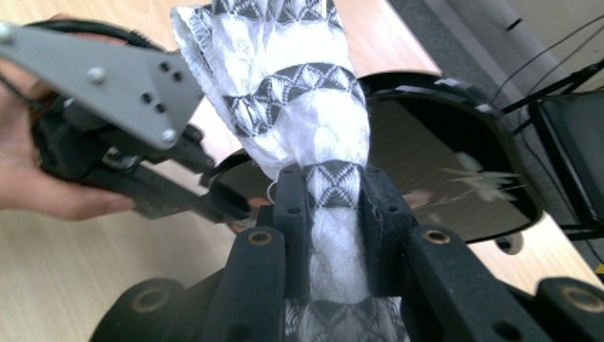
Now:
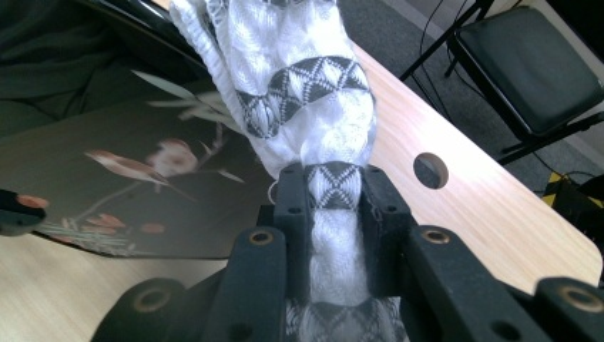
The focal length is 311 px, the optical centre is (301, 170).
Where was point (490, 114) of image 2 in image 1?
[548, 186]
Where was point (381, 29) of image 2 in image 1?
[457, 74]
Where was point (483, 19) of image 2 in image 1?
[571, 93]
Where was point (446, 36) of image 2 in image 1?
[527, 101]
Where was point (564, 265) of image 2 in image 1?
out of view
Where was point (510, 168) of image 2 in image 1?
hidden
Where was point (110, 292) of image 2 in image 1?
[220, 265]
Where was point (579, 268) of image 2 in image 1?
out of view
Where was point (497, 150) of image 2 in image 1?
hidden
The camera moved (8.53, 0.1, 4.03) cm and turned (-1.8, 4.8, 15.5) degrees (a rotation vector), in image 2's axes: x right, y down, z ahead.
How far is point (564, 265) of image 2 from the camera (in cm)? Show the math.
In image 1: out of view, so can't triangulate
Depth by eye: about 38.2 cm
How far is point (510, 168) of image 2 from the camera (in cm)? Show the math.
In image 1: hidden, so can't triangulate
Depth by eye: about 127.7 cm
